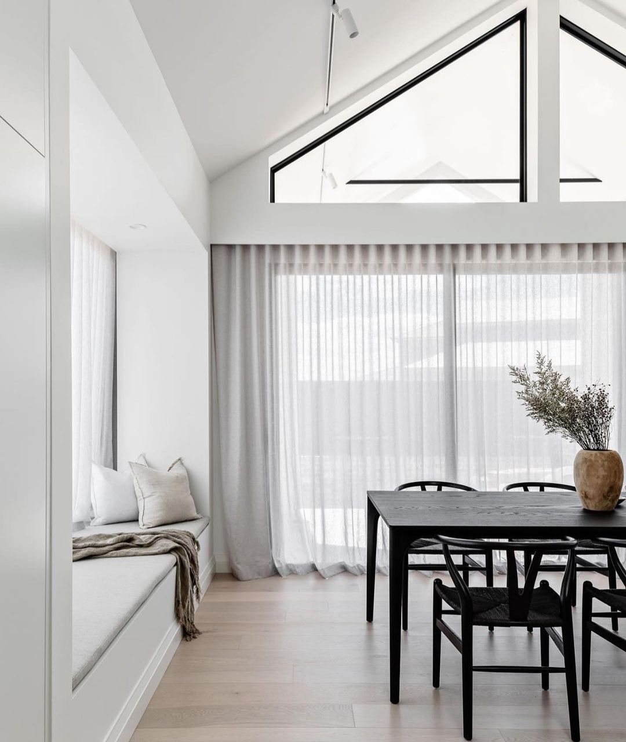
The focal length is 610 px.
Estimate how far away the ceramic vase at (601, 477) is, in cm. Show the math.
Edge pixels: (598, 450), (598, 512)
Actual size ≈ 29.6 cm
Apparent size = 512 − 450 = 62 px
Depth = focal length × actual size / apparent size = 610 × 29.6 / 62 = 291.2 cm
